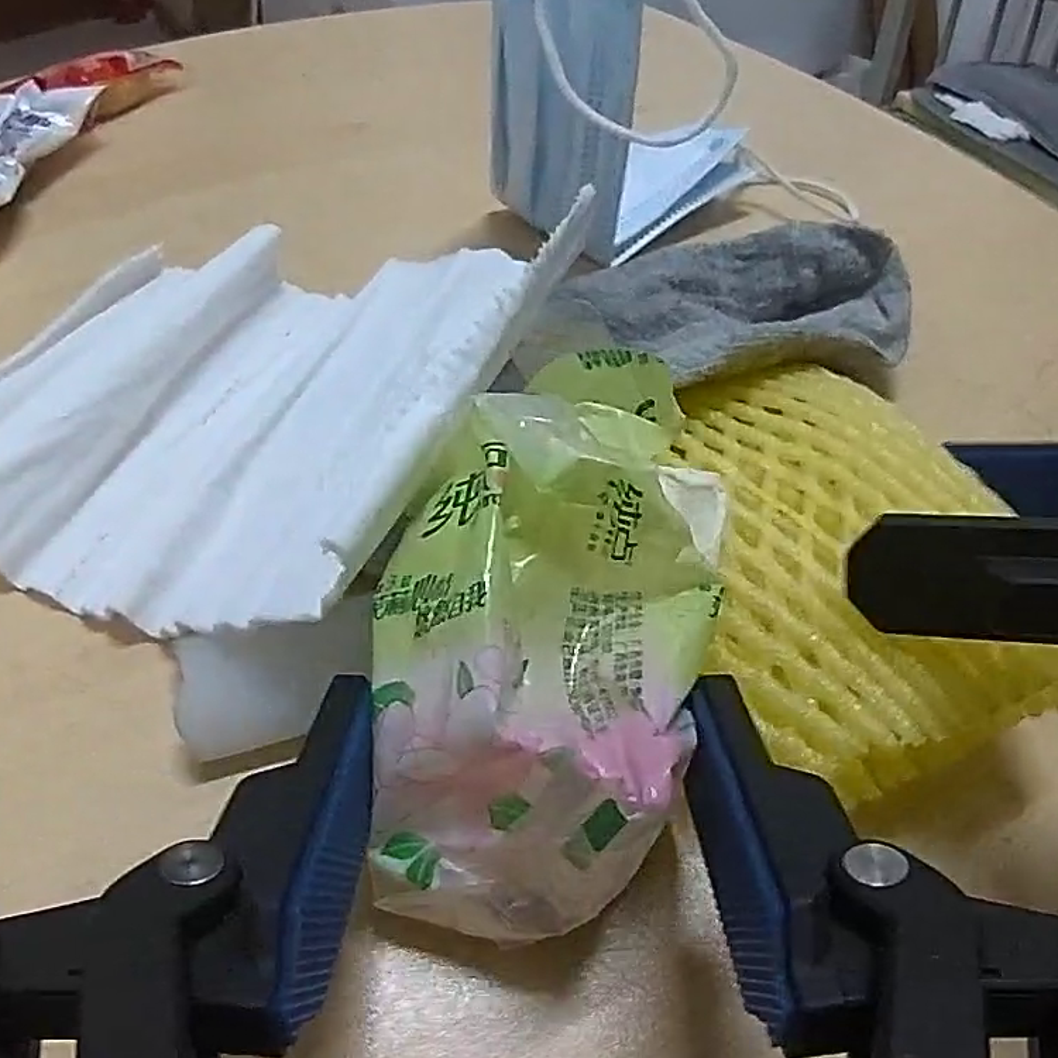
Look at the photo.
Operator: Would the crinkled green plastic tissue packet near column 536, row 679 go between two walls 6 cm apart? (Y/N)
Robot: Y.
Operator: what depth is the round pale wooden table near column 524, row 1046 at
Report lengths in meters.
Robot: It's roughly 0.104 m from the lens.
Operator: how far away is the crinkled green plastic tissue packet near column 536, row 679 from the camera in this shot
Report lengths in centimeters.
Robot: Roughly 10.2 cm from the viewpoint.
